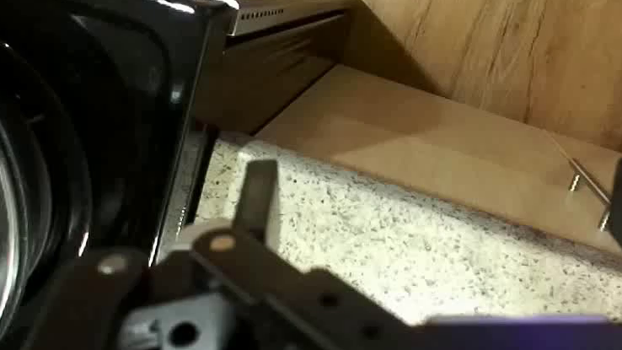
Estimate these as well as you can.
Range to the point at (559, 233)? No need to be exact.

The point at (559, 233) sits about 0.44 meters away.

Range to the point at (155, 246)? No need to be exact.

The point at (155, 246) sits about 0.39 meters away.

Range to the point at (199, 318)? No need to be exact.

The point at (199, 318) sits about 0.12 meters away.

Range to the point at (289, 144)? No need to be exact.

The point at (289, 144) sits about 0.47 meters away.

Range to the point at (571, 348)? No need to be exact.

The point at (571, 348) sits about 0.09 meters away.

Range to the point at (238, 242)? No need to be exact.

The point at (238, 242) sits about 0.12 meters away.

